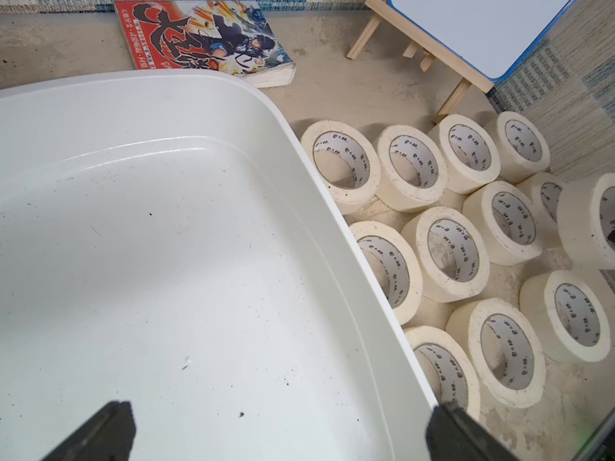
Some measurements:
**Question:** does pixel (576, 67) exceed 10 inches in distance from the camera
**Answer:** yes

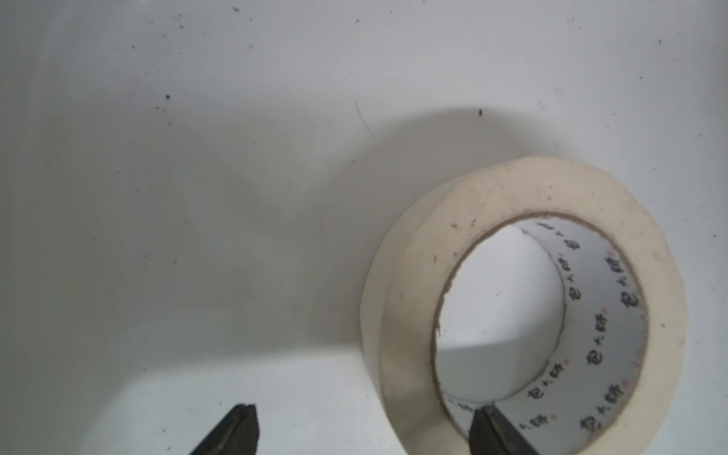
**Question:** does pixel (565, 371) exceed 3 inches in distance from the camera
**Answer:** yes

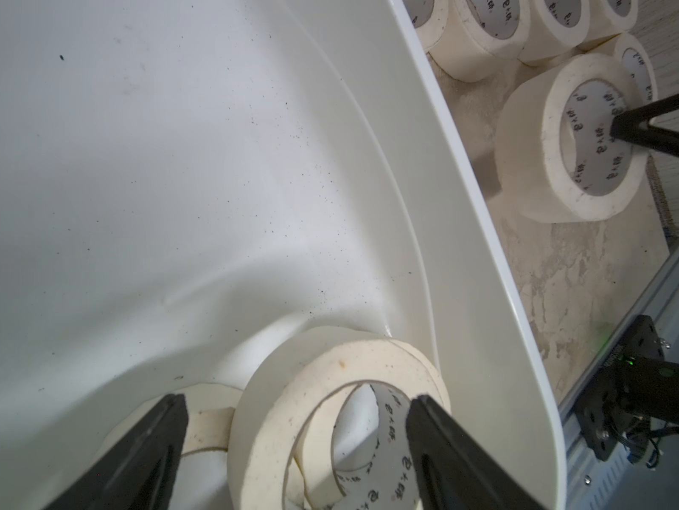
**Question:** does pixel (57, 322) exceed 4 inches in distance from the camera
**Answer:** yes

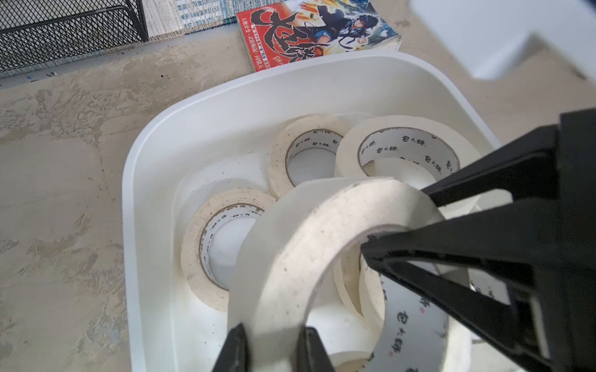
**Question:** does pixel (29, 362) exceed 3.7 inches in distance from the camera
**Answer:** yes

